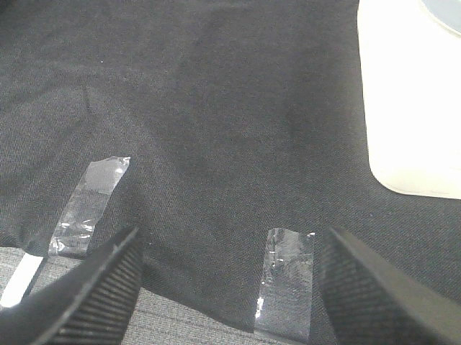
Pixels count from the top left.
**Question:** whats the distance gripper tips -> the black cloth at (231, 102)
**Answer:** 0.332 metres.

